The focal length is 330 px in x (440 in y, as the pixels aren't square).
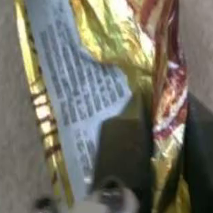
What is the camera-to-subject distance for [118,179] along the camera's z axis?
0.091 meters

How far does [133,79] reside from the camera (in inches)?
5.01

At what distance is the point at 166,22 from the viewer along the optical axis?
118 mm

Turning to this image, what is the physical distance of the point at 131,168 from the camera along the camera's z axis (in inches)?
3.68

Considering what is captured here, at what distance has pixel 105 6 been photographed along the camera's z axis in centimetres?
12.7

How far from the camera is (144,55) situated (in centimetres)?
12.2

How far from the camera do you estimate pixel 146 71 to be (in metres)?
0.122

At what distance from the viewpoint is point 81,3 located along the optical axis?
0.133m

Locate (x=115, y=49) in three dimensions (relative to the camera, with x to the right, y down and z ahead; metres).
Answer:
(0.004, -0.016, 0.127)

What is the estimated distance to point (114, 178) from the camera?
91 mm
